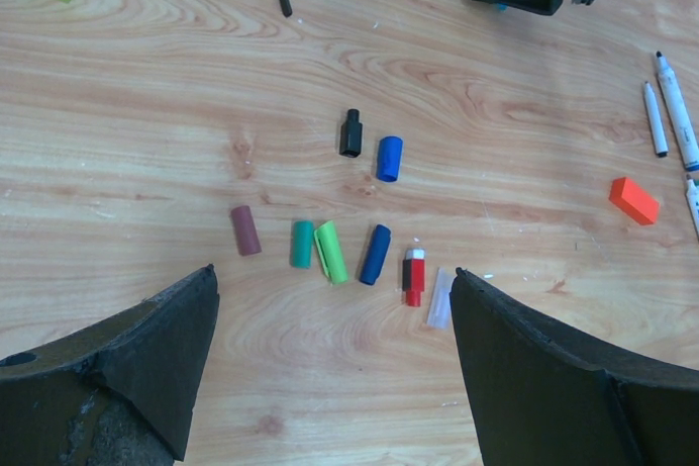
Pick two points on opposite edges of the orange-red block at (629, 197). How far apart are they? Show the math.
Physical span ≈ 5.4 cm
Endpoints: (612, 184), (656, 218)
Apparent span = √((656 − 612)² + (218 − 184)²) = 56 px
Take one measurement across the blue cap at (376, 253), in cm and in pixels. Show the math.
Physical span ≈ 4.2 cm
Endpoints: (367, 284), (385, 226)
Apparent span = √((385 − 367)² + (284 − 226)²) = 61 px
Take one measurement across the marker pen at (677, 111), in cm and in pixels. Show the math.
Physical span ≈ 13.7 cm
Endpoints: (660, 52), (695, 170)
Apparent span = √((695 − 660)² + (170 − 52)²) = 123 px
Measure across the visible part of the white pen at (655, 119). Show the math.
Physical span ≈ 8.3 cm
Endpoints: (648, 82), (663, 157)
Apparent span = √((663 − 648)² + (157 − 82)²) = 76 px
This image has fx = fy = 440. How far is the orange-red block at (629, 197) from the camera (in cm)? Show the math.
Distance = focal length × physical span ÷ apparent span = 440 × 5.4 ÷ 56 = 42.4 cm
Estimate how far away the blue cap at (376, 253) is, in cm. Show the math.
Distance = focal length × physical span ÷ apparent span = 440 × 4.2 ÷ 61 = 30.3 cm
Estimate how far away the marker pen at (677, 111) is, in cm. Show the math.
Distance = focal length × physical span ÷ apparent span = 440 × 13.7 ÷ 123 = 49.0 cm
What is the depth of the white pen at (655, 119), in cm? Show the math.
Distance = focal length × physical span ÷ apparent span = 440 × 8.3 ÷ 76 = 48.1 cm
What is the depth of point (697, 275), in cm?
44.9
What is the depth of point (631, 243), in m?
0.42
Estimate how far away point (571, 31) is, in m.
0.44
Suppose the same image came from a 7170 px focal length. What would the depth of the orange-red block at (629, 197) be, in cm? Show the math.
Distance = focal length × physical span ÷ apparent span = 7170 × 5.4 ÷ 56 = 691.4 cm
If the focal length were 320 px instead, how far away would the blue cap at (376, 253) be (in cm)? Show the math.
Distance = focal length × physical span ÷ apparent span = 320 × 4.2 ÷ 61 = 22.0 cm
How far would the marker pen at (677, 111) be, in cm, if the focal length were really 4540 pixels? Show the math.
Distance = focal length × physical span ÷ apparent span = 4540 × 13.7 ÷ 123 = 505.7 cm
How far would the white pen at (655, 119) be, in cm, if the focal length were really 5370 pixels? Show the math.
Distance = focal length × physical span ÷ apparent span = 5370 × 8.3 ÷ 76 = 586.5 cm
